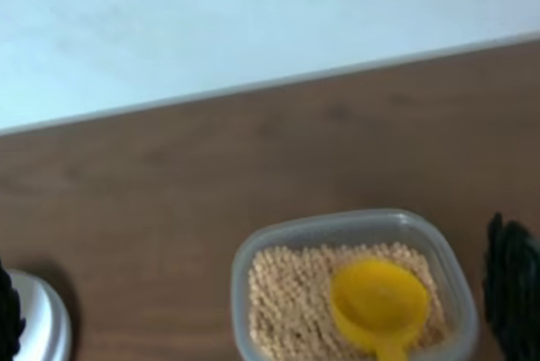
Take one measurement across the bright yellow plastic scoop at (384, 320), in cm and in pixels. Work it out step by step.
Actual size ≈ 5.8 cm
Endpoints: (331, 308), (421, 329)
Size in pixels = √((421 - 331)² + (329 - 308)²) = 92 px
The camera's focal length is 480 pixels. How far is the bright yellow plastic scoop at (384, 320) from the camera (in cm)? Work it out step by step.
Distance = focal length × actual size / size in pixels = 480 × 5.8 / 92 = 30.3 cm
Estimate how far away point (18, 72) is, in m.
0.62
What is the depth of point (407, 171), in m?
0.49
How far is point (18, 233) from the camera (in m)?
0.52
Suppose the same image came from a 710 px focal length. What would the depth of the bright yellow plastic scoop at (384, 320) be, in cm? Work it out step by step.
Distance = focal length × actual size / size in pixels = 710 × 5.8 / 92 = 44.8 cm
